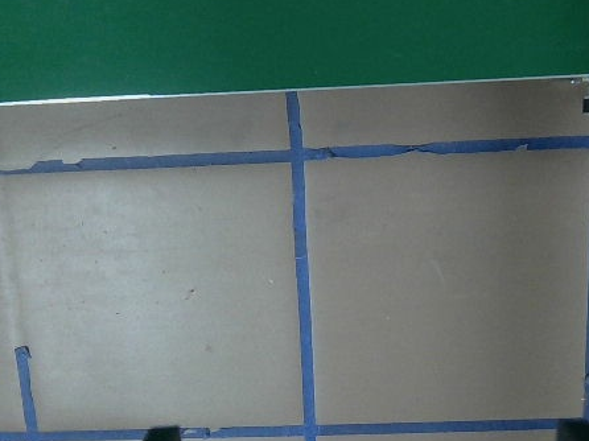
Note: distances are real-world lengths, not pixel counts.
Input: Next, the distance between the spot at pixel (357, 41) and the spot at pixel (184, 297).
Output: 25.4 centimeters
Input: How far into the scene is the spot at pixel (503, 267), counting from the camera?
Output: 48.9 centimeters
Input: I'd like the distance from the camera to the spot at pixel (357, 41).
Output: 39.4 centimeters
